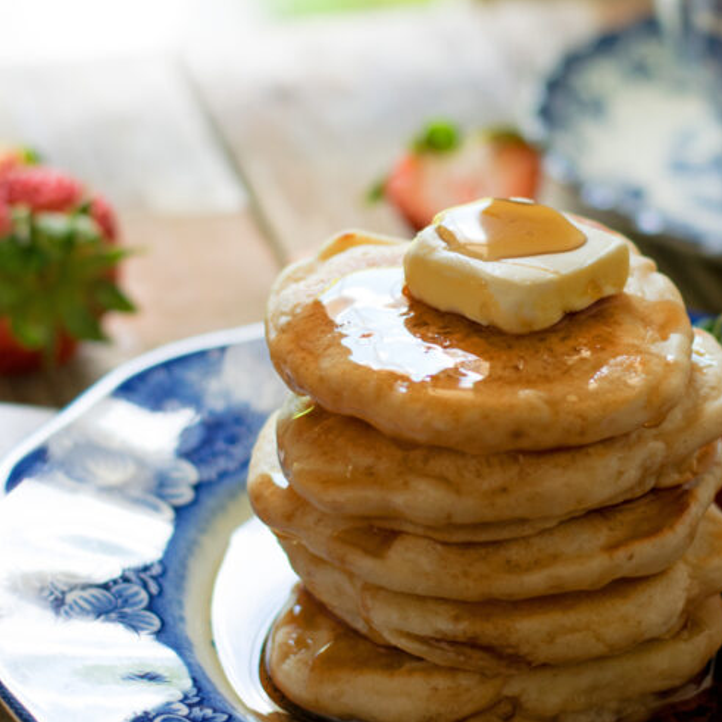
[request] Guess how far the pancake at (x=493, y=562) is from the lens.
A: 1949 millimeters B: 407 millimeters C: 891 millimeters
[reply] B
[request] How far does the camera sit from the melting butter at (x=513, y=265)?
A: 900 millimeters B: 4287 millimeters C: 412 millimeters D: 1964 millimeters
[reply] C
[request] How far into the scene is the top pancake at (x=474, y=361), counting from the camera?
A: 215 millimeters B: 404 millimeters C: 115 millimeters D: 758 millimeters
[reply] B
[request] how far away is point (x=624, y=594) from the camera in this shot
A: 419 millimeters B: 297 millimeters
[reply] A
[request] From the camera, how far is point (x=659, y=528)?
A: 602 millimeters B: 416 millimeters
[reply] B
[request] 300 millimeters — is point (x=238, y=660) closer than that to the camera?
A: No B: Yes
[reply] A
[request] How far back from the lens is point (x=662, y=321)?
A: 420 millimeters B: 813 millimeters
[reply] A
